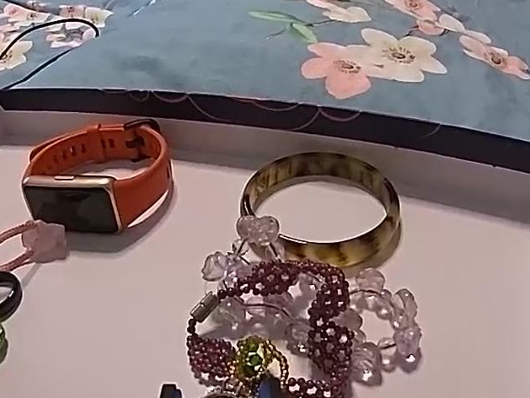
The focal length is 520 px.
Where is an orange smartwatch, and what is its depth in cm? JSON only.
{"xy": [84, 204], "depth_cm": 19.9}
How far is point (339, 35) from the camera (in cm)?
45.3
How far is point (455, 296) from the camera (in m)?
0.166
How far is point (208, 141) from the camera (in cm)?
23.3
